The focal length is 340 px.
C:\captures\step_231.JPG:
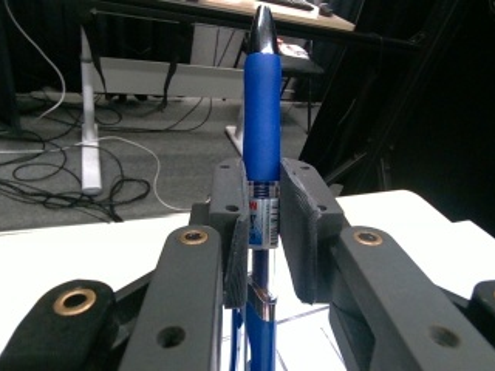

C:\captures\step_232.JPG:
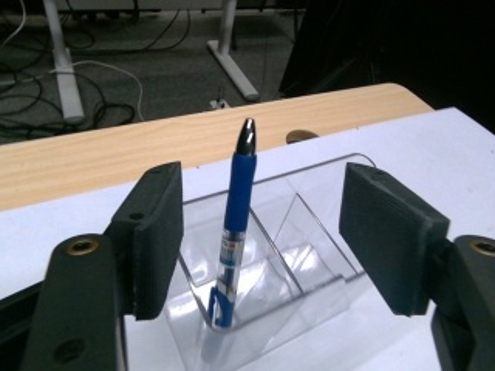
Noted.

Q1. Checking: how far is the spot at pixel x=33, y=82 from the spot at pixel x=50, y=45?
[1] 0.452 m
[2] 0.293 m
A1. 2

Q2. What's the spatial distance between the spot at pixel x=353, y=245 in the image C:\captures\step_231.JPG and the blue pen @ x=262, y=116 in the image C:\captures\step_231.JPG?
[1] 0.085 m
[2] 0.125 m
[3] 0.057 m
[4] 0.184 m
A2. 3

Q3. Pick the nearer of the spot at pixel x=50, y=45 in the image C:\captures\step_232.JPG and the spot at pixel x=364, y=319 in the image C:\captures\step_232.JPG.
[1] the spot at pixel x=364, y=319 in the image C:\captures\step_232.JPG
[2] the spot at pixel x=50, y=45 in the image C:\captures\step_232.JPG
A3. 1

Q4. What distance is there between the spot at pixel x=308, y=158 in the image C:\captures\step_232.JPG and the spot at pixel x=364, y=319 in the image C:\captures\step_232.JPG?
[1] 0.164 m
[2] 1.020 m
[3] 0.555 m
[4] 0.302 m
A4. 1

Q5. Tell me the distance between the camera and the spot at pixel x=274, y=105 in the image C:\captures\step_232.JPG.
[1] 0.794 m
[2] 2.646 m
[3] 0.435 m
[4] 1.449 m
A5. 3

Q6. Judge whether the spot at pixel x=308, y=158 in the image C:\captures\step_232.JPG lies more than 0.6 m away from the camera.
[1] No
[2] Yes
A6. 1

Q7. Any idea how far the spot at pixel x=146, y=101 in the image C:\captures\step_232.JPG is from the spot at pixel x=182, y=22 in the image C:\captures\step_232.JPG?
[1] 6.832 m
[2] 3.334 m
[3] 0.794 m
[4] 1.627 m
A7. 3

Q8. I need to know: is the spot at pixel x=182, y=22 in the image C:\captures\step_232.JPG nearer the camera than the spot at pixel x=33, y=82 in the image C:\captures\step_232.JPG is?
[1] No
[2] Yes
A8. 1

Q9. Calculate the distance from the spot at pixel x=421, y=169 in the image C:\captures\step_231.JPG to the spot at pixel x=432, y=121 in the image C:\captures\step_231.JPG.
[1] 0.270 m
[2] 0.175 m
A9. 2

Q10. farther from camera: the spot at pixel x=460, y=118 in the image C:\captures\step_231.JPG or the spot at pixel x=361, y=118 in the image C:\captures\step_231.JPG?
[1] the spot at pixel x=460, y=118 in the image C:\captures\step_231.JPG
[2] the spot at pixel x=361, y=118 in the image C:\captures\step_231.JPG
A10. 2

